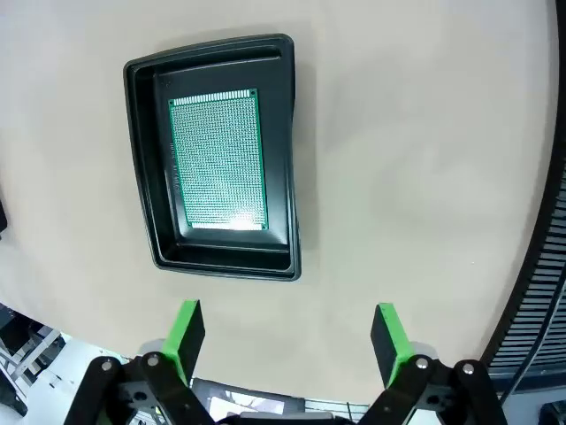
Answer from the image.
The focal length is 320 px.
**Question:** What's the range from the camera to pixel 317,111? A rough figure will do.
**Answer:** around 23 centimetres

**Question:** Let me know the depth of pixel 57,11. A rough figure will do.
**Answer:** around 23 centimetres

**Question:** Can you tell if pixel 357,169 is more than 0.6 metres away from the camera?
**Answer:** nope

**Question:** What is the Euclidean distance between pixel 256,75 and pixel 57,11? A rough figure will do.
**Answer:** around 26 centimetres

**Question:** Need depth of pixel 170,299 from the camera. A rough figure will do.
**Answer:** around 34 centimetres

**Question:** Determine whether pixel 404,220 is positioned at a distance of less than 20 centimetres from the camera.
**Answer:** nope

